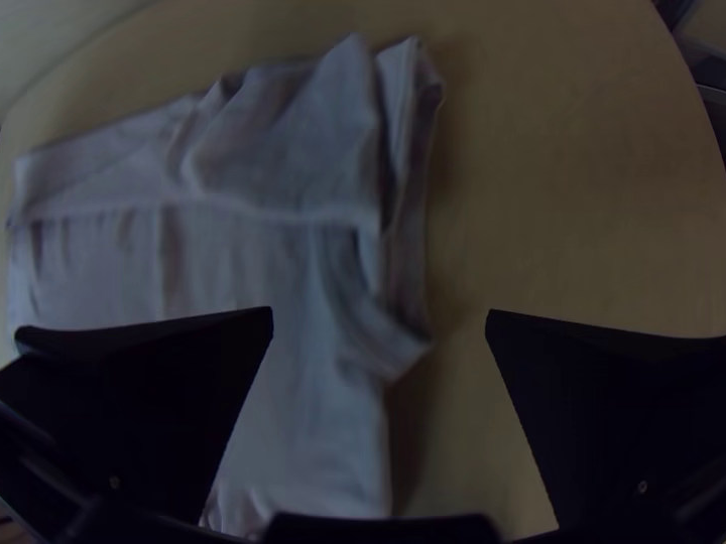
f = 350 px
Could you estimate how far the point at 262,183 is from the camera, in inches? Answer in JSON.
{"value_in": 8.6}
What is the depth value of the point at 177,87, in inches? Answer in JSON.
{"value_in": 10.8}
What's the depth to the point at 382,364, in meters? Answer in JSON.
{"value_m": 0.214}
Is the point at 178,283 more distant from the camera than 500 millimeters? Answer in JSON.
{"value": false}
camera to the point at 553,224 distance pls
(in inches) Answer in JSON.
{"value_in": 8.2}
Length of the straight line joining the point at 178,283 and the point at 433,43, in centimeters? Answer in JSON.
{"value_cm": 28.4}
